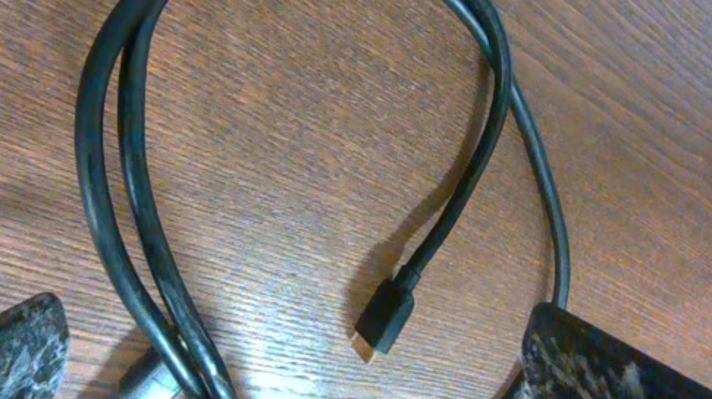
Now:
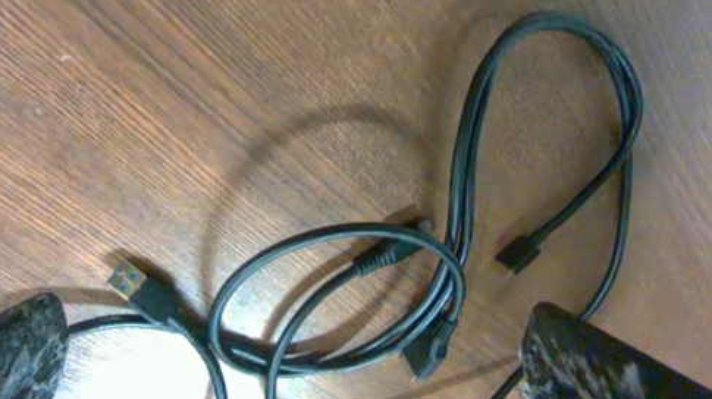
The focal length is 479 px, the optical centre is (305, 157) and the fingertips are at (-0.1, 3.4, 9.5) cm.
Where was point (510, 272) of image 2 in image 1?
[374, 352]
